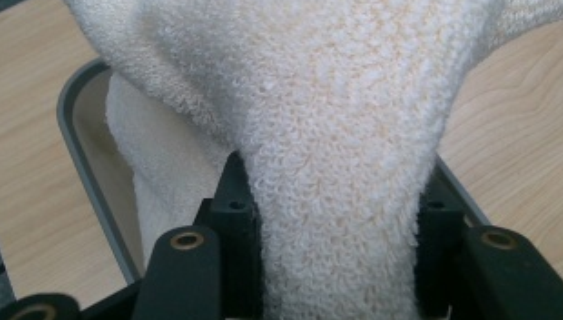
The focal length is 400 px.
(1) towel visible?
Solution: Yes.
(2) Which is more close to camera, pixel (296,288) or pixel (148,19)?
Solution: Pixel (296,288).
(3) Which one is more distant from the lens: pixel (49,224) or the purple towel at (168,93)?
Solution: I can't see the purple towel here.
